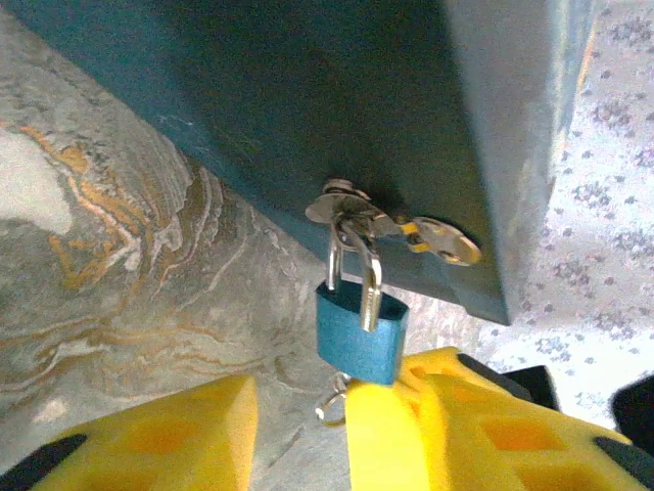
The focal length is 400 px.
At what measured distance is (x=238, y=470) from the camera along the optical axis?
0.259ft

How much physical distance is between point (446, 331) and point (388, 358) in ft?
1.003

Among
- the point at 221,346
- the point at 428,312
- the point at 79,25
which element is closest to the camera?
the point at 79,25

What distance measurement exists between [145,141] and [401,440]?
100mm

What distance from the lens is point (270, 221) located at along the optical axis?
0.133m

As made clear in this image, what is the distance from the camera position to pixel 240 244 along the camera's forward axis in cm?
12.3

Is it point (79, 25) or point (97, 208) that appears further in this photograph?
point (97, 208)

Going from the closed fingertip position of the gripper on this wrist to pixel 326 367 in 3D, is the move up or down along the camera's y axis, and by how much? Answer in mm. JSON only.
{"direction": "down", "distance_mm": 23}

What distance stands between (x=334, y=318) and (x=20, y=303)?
66 mm

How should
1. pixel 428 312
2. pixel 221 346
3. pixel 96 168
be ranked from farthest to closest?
pixel 428 312, pixel 221 346, pixel 96 168

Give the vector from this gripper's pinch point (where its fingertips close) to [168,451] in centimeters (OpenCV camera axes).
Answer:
(-2.7, -0.3, -3.2)

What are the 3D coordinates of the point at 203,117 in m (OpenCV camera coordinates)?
(-0.024, -0.025, 0.076)

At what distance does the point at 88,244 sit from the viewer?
0.276ft

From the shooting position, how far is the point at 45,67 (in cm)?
7.1

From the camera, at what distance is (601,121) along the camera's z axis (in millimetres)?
574

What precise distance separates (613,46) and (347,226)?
689 mm

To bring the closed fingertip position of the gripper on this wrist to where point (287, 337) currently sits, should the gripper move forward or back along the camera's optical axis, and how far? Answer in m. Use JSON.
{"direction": "forward", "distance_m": 0.064}

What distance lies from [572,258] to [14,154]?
25.93 inches

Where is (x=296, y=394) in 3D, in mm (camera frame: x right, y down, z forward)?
(-15, 64, 172)

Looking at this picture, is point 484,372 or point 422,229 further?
point 484,372

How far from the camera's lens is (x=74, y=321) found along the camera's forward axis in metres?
0.085

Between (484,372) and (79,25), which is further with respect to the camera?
(484,372)

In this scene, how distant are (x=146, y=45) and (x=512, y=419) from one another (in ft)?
0.280

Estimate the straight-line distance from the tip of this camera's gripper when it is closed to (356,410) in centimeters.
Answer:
2.7

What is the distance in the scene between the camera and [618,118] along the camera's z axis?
22.19 inches

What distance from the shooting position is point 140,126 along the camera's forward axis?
89 millimetres

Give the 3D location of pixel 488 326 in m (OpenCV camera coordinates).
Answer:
(0.250, 0.128, 0.636)
